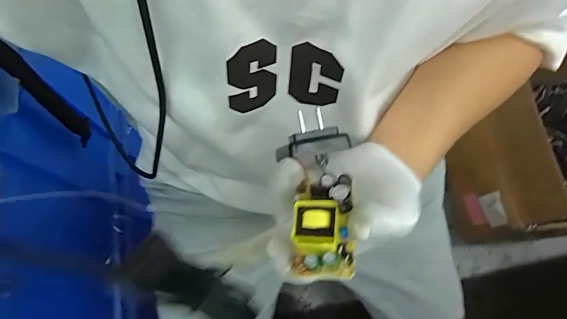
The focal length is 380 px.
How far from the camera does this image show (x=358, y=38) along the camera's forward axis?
23.4cm

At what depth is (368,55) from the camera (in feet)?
0.795

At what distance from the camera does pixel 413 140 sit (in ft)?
1.084

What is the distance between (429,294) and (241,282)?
27.3 centimetres

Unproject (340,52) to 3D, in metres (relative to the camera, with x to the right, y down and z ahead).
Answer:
(0.037, -0.070, 0.249)

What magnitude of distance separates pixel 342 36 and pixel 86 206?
52.7 cm

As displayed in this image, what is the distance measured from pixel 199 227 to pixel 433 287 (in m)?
0.340

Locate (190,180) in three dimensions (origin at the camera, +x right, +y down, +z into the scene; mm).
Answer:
(-109, 24, 443)

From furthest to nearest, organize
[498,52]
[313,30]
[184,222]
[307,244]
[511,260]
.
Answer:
[511,260] > [184,222] > [498,52] > [313,30] > [307,244]

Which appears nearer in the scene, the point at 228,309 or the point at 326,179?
the point at 326,179

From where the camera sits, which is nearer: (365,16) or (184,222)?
(365,16)

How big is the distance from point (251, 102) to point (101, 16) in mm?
116

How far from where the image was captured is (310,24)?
0.769ft

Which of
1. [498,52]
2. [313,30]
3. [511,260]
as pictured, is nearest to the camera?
[313,30]

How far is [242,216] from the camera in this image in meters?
0.472

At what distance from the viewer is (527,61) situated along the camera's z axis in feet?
1.140

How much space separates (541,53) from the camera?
1.141ft

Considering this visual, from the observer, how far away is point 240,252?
460 mm

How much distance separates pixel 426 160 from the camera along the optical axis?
32.1 centimetres

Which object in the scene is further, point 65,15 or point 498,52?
point 498,52

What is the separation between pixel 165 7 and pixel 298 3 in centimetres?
7.7

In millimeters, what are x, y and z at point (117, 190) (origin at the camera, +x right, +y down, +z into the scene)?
(-290, 54, 659)

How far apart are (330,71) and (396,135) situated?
10.6 cm
